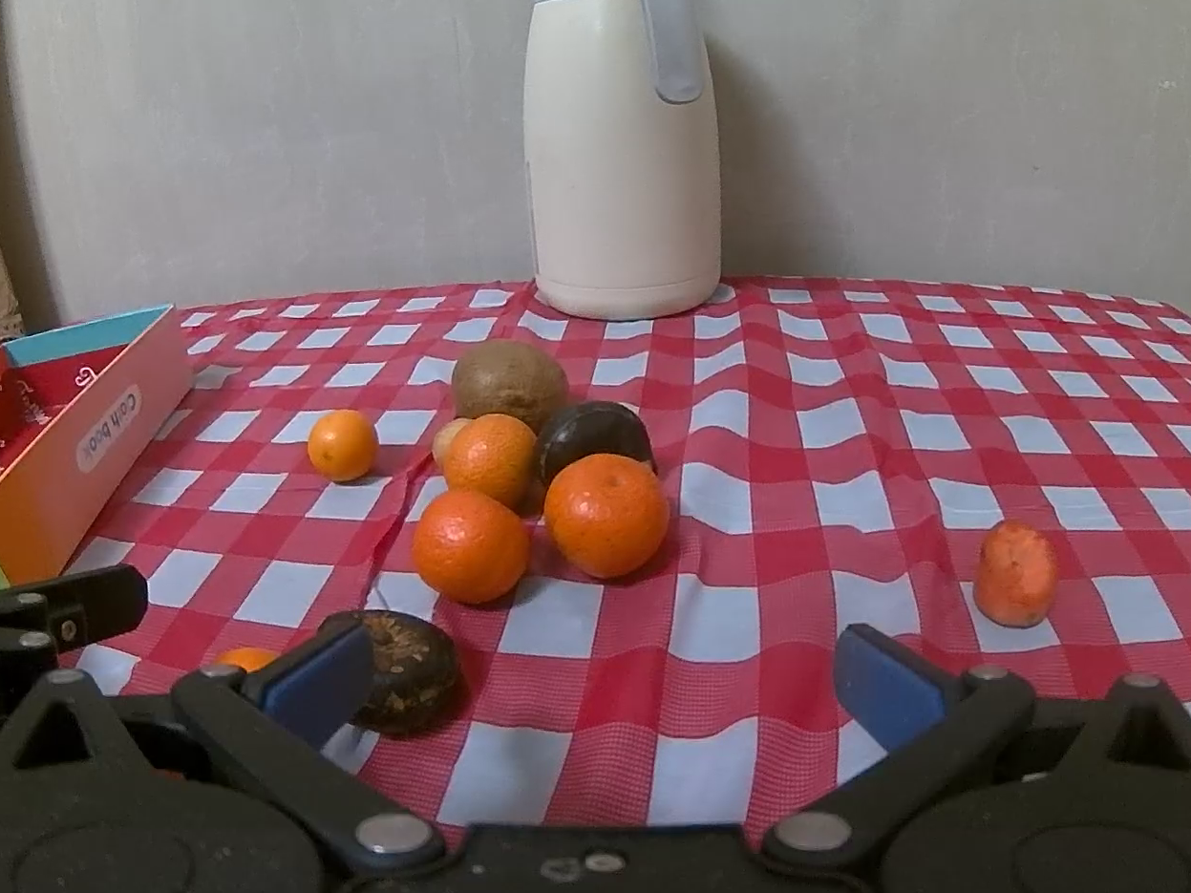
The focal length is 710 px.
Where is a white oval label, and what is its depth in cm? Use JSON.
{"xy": [95, 444], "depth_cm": 28.7}
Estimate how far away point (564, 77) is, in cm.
37.2
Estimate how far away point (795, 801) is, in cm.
15.3
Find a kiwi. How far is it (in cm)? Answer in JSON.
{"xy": [504, 375], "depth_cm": 29.7}
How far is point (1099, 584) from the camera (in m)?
0.209
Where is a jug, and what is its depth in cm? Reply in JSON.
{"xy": [621, 129], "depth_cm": 37.8}
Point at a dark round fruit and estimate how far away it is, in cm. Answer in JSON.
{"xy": [600, 427], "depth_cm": 25.4}
